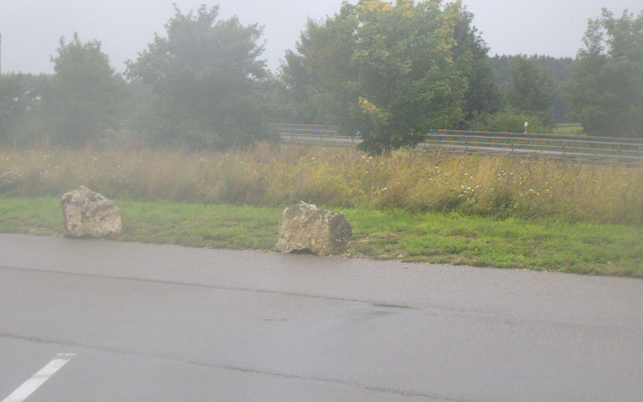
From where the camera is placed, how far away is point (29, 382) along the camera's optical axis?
10.9 meters

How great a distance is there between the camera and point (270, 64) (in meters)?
76.5

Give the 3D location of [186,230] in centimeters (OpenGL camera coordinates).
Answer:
(-183, -40, -2269)

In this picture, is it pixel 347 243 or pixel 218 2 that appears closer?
pixel 347 243

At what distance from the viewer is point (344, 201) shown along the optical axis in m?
23.6

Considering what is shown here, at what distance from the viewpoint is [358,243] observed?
1973 centimetres

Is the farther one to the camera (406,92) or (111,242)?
(406,92)

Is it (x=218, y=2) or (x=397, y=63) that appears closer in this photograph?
(x=397, y=63)

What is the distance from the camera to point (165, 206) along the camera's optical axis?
996 inches

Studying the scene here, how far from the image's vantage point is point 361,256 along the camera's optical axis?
64.1 feet

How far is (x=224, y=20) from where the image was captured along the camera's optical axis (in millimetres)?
77501

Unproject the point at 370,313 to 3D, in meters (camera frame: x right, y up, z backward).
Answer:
(0.42, -0.96, -14.24)

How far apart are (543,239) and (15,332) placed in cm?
775

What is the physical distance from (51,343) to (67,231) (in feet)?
36.0

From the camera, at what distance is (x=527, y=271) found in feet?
57.2

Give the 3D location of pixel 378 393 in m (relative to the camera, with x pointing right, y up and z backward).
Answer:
(0.36, -1.20, -10.48)

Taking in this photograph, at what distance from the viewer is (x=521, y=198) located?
2153 centimetres

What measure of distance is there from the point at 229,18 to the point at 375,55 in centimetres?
2382

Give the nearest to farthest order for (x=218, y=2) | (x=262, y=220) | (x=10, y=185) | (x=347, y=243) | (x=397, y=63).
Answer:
(x=347, y=243), (x=262, y=220), (x=10, y=185), (x=397, y=63), (x=218, y=2)

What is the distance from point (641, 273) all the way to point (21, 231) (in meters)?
10.5

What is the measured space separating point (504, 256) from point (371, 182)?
950 centimetres

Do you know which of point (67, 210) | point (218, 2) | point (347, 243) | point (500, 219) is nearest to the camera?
point (347, 243)

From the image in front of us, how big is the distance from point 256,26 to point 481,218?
5562 centimetres
